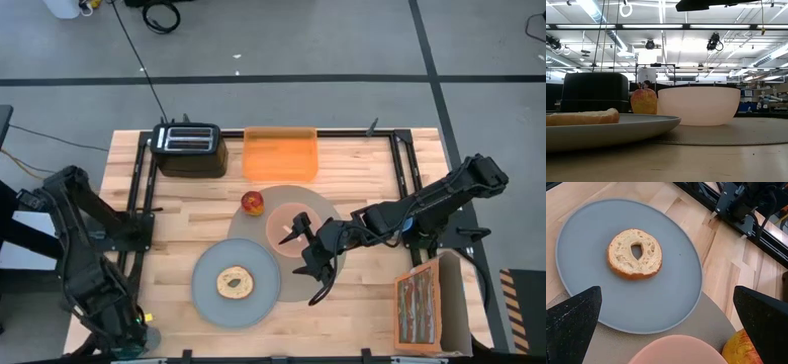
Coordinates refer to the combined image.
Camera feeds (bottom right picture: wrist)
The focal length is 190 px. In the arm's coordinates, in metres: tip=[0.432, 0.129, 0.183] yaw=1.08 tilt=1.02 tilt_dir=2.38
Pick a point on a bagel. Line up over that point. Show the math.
Bagel: pixel (635, 251)
Going straight down, the gripper lands at: (603, 346)
Error right in the picture ~ 0.032 m
Error up in the picture ~ 0.162 m
Picture right, in the arm's axes = (cos(yaw), sin(yaw)) = (cos(1.08), sin(1.08)) = (0.471, 0.882)
Picture up, in the arm's axes = (-sin(yaw), cos(yaw)) = (-0.882, 0.471)
Move = error right * picture right + error up * picture up = 0.032 * (0.471, 0.882) + 0.162 * (-0.882, 0.471) = (-0.128, 0.105) m
Target = tip + move = (0.432, 0.129) + (-0.128, 0.105) = (0.304, 0.234) m
Distance to move = sqrt((-0.128)**2 + 0.105**2) = 0.166 m
Lined up already (within 0.02 m)? 0.166 >= 0.02, so no
